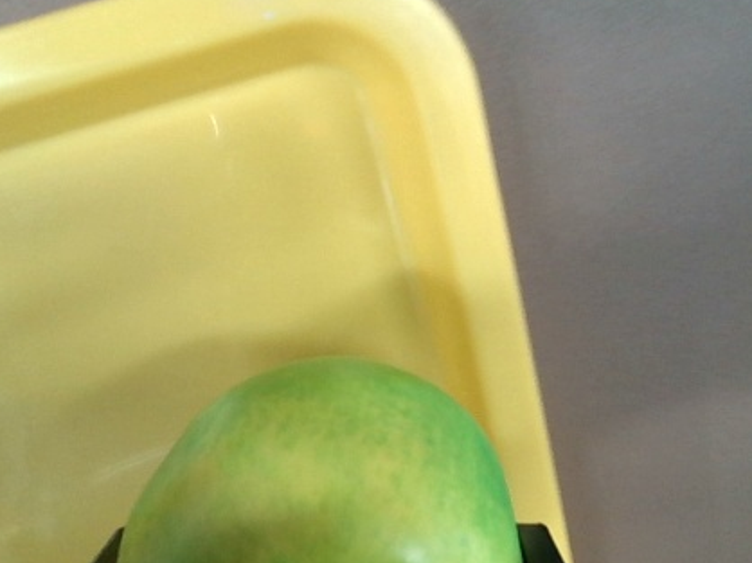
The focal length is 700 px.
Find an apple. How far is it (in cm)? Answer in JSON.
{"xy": [321, 558], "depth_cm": 10.9}
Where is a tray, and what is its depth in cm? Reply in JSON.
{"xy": [92, 213], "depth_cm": 17.9}
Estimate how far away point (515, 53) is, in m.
0.177
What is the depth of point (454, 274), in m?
0.163
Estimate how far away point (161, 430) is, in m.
0.202
